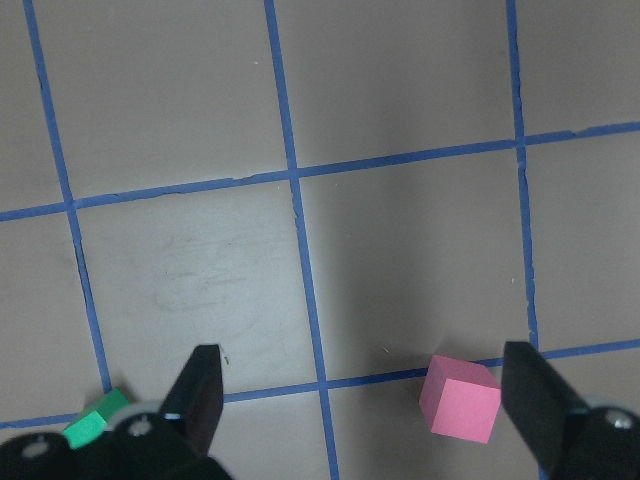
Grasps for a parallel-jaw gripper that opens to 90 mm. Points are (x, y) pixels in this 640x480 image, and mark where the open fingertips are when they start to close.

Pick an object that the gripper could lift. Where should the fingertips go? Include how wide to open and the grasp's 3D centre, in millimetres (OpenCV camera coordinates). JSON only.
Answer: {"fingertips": [[417, 390], [499, 400]], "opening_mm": 88, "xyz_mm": [137, 165, 490]}

